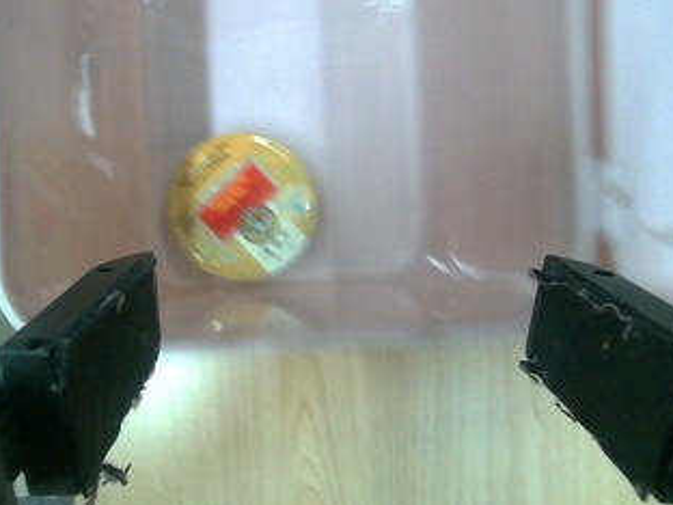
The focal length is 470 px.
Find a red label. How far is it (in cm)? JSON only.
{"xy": [249, 190], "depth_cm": 23.5}
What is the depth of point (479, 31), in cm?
24.7
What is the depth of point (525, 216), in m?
0.252
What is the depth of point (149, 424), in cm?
25.0
